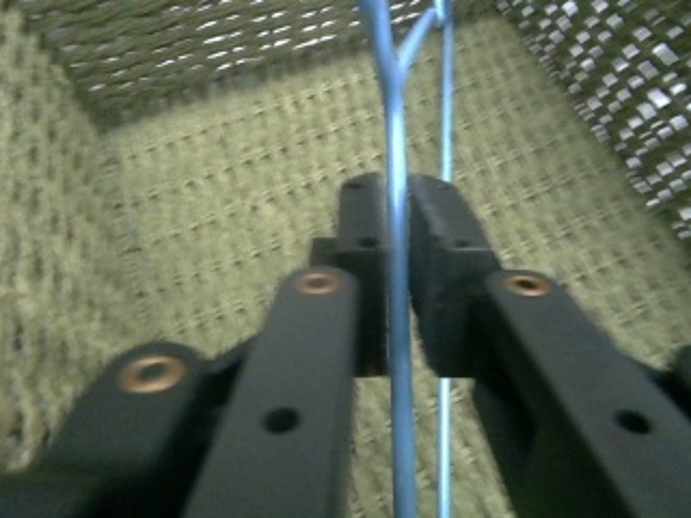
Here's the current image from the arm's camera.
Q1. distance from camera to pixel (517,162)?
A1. 9.5 inches

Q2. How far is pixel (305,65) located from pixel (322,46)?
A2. 0.7 inches

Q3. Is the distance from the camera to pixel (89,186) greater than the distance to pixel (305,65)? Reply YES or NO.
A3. NO

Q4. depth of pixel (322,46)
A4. 10.8 inches

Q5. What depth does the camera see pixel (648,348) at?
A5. 7.9 inches

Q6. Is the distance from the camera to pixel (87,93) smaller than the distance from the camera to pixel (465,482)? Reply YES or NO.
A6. NO

